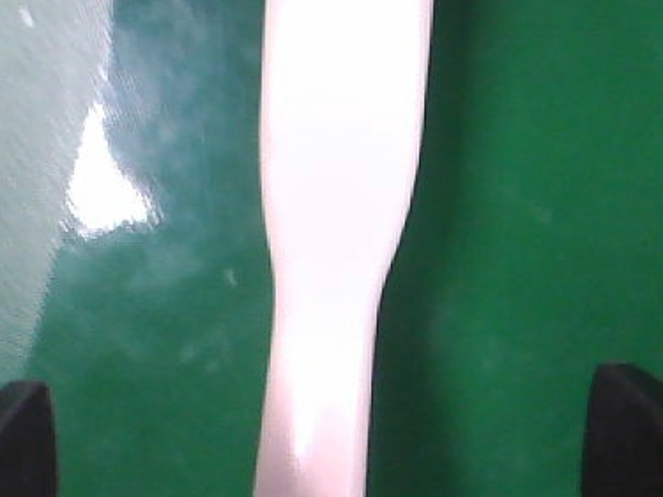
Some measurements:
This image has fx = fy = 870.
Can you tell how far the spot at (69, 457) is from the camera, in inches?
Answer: around 10.4 in
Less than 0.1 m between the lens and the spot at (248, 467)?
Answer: nope
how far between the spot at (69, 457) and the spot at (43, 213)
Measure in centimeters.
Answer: around 7.4 cm
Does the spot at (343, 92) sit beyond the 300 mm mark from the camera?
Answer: nope
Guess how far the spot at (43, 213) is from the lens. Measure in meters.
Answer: around 0.260 m
